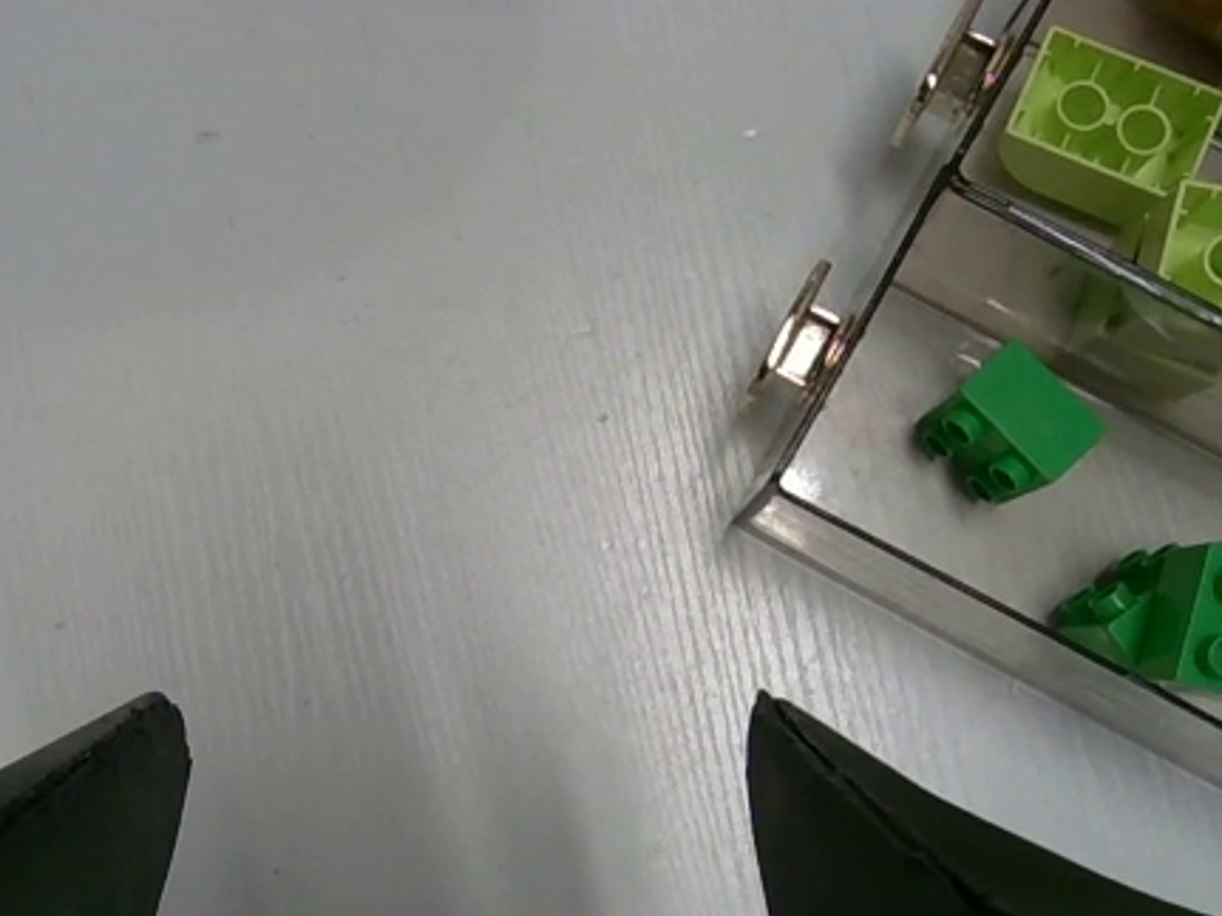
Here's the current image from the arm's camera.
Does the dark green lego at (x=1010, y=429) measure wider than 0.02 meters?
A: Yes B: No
A
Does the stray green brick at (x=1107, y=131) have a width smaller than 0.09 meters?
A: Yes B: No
A
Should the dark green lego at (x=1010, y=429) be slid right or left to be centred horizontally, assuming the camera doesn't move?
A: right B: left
B
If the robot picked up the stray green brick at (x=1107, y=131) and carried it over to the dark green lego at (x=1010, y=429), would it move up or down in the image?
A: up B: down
B
